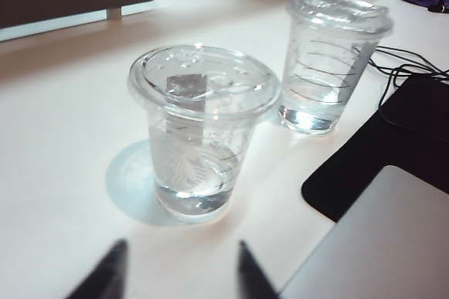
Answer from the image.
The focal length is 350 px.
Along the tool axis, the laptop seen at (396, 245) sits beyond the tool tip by 9.9 centimeters.
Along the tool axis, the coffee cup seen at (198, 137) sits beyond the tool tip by 11.6 centimeters.
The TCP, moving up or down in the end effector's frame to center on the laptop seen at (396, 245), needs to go 11.0 centimeters down.
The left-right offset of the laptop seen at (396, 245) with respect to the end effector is 12.7 centimeters to the right.
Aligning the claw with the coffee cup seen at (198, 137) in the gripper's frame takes 0.3 centimeters to the left and 3.7 centimeters down.
